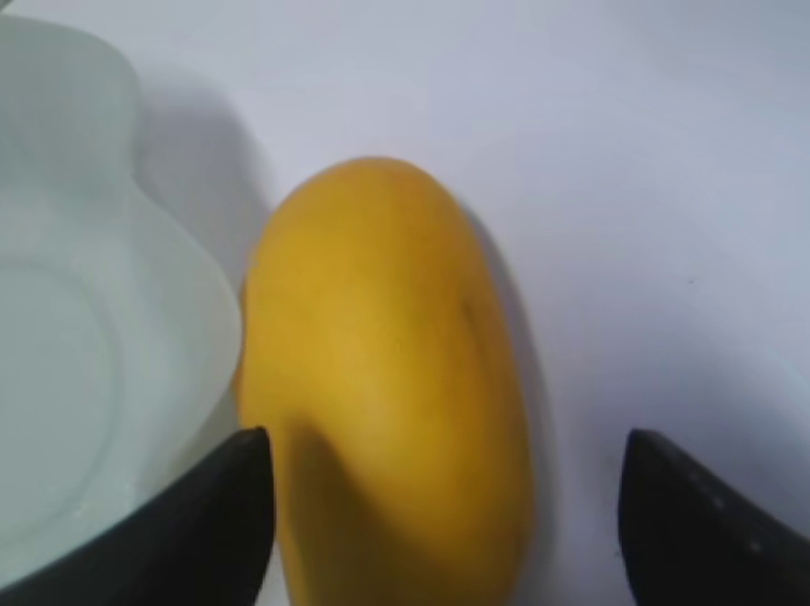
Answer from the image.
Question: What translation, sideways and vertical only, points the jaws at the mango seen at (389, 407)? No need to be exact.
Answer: left 10 mm, up 7 mm

